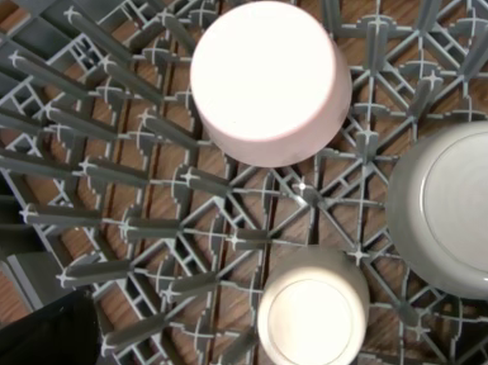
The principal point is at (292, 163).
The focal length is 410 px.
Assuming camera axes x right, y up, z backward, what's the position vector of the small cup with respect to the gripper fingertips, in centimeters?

(1.0, -4.8, -12.0)

